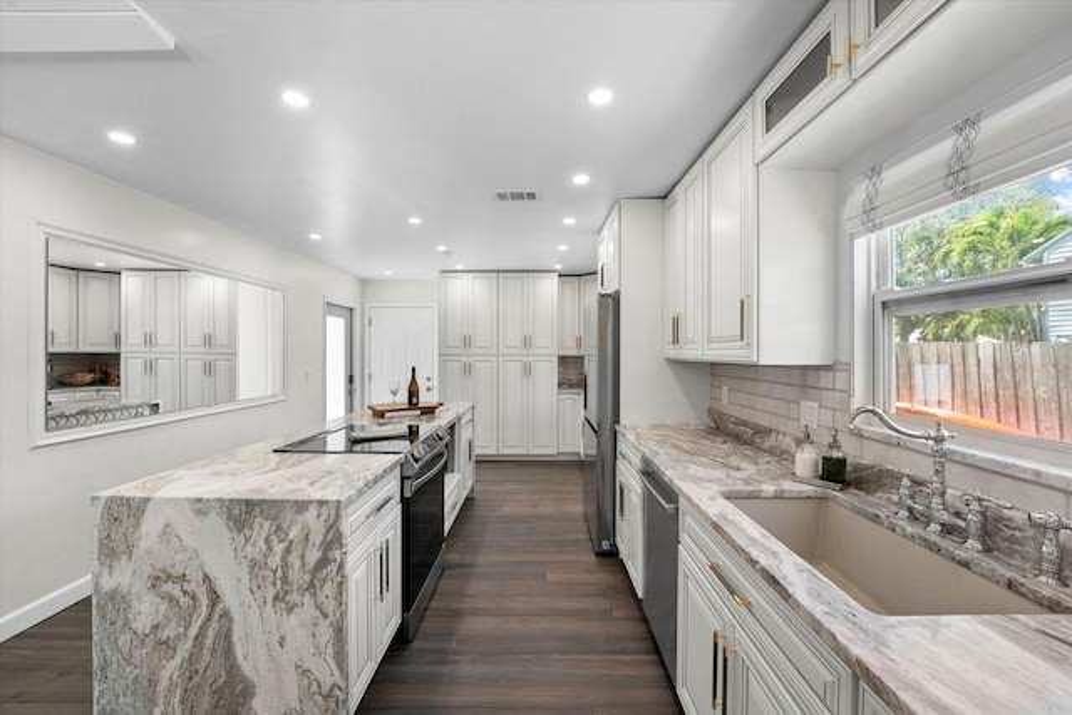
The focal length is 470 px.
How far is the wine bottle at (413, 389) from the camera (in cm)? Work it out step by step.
Edge pixels: (413, 366), (413, 407)
Real size: about 33.0 cm
Apparent size = 407 - 366 = 41 px
Distance = focal length * real size / apparent size = 470 * 33.0 / 41 = 378.3 cm
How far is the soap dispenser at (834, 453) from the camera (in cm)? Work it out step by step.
Edge pixels: (835, 428), (833, 483)
Real size: about 20.0 cm
Apparent size = sqrt((835 - 833)^2 + (483 - 428)^2) = 55 px
Distance = focal length * real size / apparent size = 470 * 20.0 / 55 = 170.9 cm
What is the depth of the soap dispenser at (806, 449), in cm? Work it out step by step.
Edge pixels: (806, 425), (806, 479)
Real size: about 21.0 cm
Apparent size = 479 - 425 = 54 px
Distance = focal length * real size / apparent size = 470 * 21.0 / 54 = 182.8 cm
